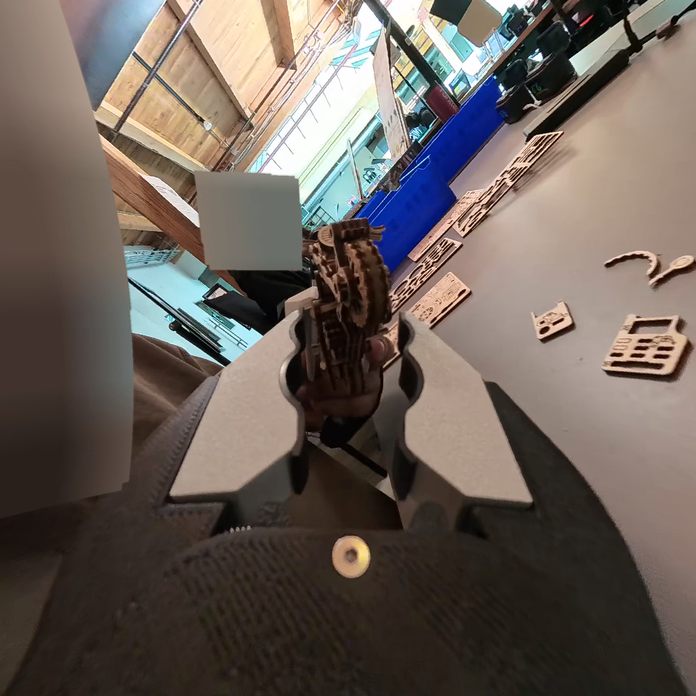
Would you say the surface at column 485, row 456 is behind the surface at column 466, row 212, depth-wise, from the camera's view? Write 1 for yes and 0 for no.
Answer: 0
Find the depth of the surface at column 570, row 444. [cm] Digits only.
Answer: 15.2
How far off is the surface at column 228, row 663 from whoever took this picture (cm)? Digits only.
Answer: 4.1
Straight-line distance, the surface at column 175, row 339 to the surface at column 451, row 278 (cm)? Digits only.
Answer: 442.1
